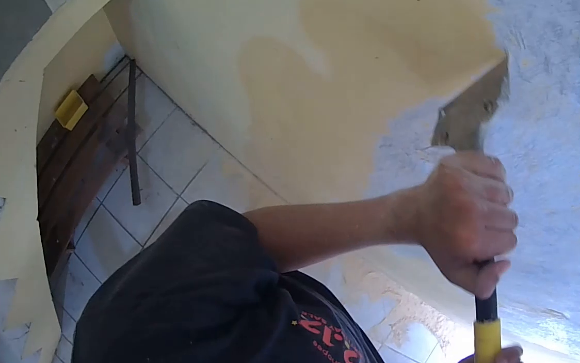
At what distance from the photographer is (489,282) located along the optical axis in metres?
0.19

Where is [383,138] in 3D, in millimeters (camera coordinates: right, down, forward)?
(124, -58, 409)

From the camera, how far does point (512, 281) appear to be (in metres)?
0.50

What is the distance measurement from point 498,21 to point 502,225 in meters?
0.15

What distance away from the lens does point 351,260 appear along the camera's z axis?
1.46m

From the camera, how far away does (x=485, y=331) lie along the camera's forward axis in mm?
197

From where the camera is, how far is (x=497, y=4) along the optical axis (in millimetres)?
152

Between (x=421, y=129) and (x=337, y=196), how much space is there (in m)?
0.46

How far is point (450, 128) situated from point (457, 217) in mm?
89

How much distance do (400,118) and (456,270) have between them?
0.19 metres

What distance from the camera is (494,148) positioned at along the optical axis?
0.26m

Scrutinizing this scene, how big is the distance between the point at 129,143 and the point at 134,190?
228mm

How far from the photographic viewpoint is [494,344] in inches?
7.53

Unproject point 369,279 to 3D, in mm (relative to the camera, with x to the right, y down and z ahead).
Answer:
(371, 487, 1474)

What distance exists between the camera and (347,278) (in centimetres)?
147.2

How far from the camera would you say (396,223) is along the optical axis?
267 mm

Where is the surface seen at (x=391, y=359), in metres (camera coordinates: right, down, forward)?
(0.498, 0.993, 1.485)

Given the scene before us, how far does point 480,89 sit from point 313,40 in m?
0.20
